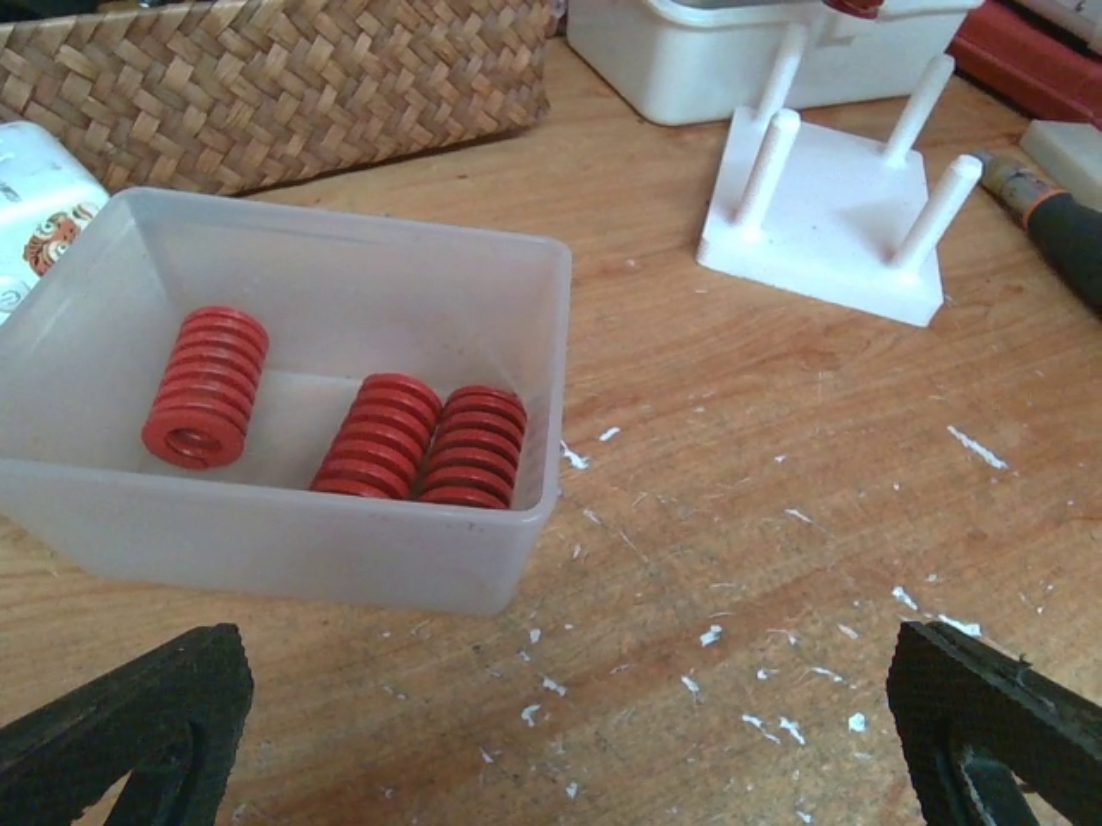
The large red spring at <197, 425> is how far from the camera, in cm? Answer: 20.9 centimeters.
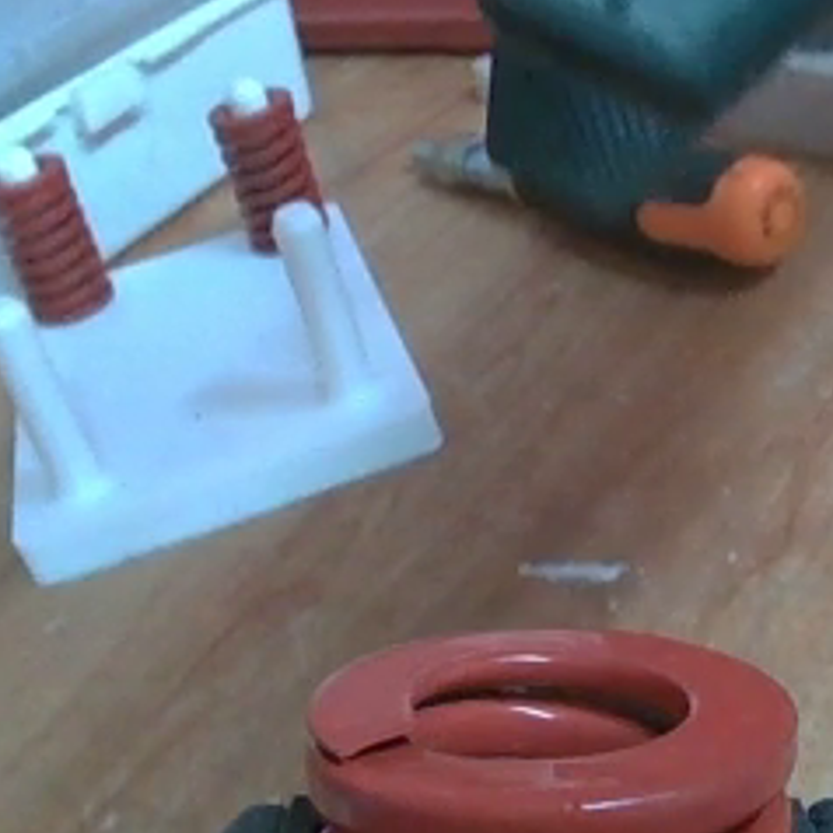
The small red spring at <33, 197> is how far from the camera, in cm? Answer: 44.9 centimeters.
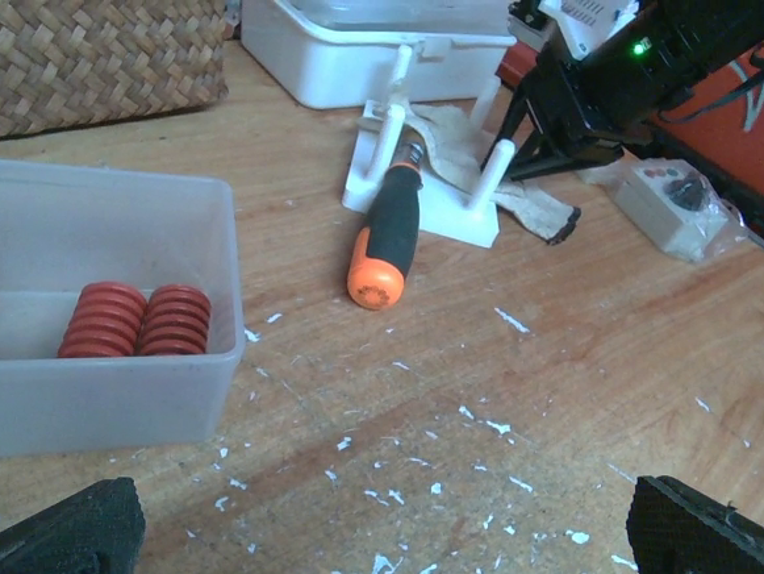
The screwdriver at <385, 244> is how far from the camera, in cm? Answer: 30.6 centimeters.
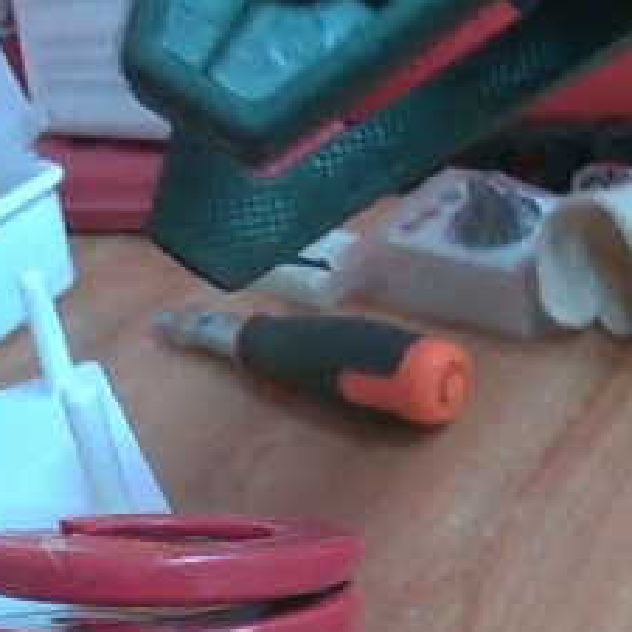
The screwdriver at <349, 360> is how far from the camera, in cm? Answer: 44.1 centimeters.
